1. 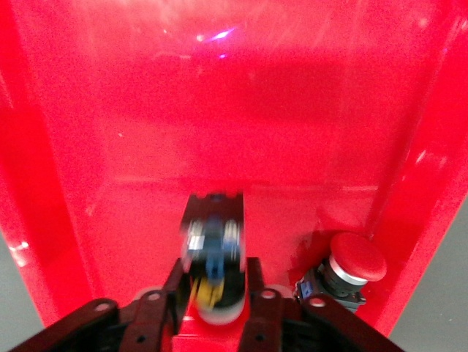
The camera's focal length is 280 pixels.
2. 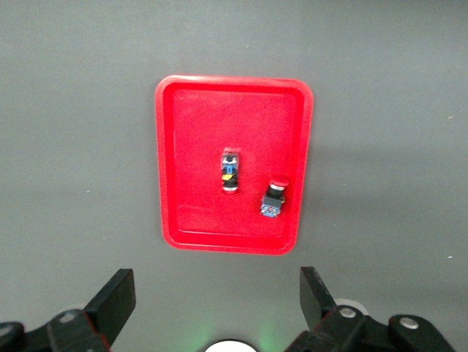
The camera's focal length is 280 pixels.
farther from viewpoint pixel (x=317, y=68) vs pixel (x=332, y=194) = pixel (x=332, y=194)
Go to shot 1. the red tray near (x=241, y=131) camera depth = 0.166m
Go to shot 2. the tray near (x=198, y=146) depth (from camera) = 0.531m
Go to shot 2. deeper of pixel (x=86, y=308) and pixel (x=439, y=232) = pixel (x=439, y=232)
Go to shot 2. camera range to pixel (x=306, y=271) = 0.143m
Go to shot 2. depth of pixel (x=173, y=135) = 0.524m
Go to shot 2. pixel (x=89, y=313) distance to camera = 0.114m
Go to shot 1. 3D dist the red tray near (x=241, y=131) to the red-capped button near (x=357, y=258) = 0.108m
